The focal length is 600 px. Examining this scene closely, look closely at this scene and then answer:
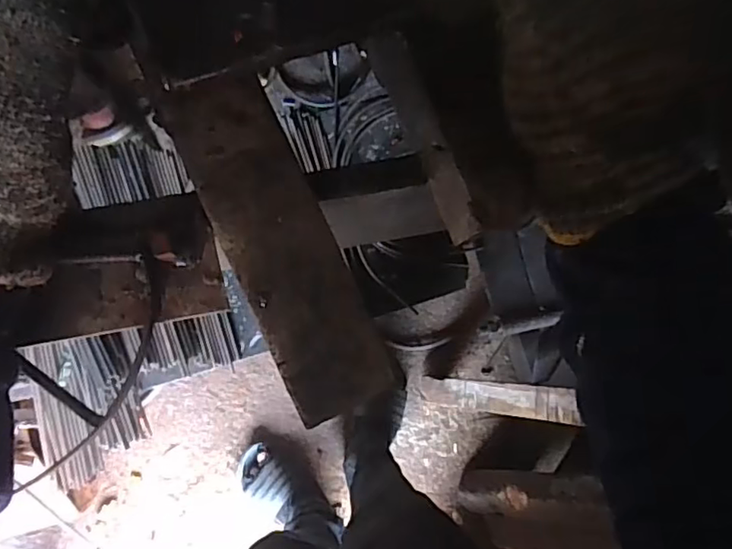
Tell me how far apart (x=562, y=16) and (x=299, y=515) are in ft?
3.516

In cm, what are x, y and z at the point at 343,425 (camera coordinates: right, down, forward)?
(-4.7, 31.7, 125.2)

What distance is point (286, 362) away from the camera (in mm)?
267

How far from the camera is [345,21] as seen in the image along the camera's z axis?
0.291 meters

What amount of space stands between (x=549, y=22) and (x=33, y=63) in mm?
176

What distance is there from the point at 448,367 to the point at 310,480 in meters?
0.372

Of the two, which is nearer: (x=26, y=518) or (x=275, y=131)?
(x=275, y=131)

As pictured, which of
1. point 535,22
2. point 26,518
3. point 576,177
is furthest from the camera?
point 26,518

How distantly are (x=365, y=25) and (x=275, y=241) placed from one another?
0.118 meters

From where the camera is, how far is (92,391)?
783 mm

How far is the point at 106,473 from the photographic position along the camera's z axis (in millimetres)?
1172

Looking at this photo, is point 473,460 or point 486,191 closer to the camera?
point 486,191

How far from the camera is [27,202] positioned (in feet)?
0.700

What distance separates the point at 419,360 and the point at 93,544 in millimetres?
748

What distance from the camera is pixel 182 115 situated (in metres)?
0.272

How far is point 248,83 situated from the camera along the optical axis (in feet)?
0.894

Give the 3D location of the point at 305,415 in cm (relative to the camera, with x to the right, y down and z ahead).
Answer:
(-2.7, 6.3, 26.6)

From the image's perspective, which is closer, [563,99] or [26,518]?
[563,99]

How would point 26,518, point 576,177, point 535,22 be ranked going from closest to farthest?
point 535,22 → point 576,177 → point 26,518

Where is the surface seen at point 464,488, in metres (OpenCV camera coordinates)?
(0.202, 0.443, 1.243)

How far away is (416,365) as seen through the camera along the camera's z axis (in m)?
1.272

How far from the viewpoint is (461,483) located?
49.31 inches

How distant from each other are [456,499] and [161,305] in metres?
1.093
